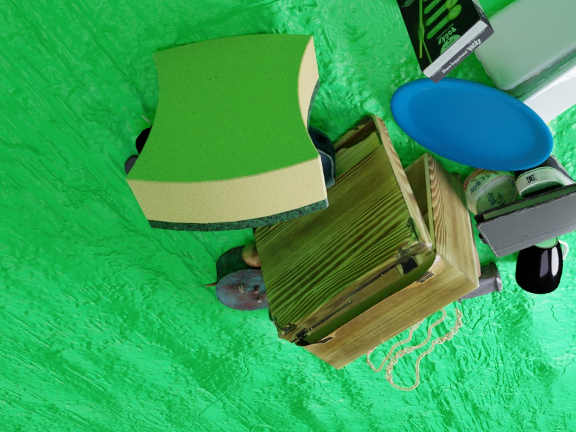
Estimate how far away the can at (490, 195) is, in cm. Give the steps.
Edges: (464, 192), (517, 192)
Physical size across the view ~ 8.5 cm
Size in the image = 517 - 464 = 53 px
Focal length ~ 620 px
Depth = focal length * physical size / size in the image = 620 * 8.5 / 53 = 99.4 cm
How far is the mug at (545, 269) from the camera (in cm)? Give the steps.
Edges: (542, 242), (542, 294)
Physical size across the view ~ 9.7 cm
Size in the image = 294 - 242 = 52 px
Depth = focal length * physical size / size in the image = 620 * 9.7 / 52 = 115.7 cm
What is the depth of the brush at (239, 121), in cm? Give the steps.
Edges: (126, 178), (325, 178)
Physical size across the view ~ 22.7 cm
Size in the image = 325 - 126 = 199 px
Depth = focal length * physical size / size in the image = 620 * 22.7 / 199 = 70.7 cm
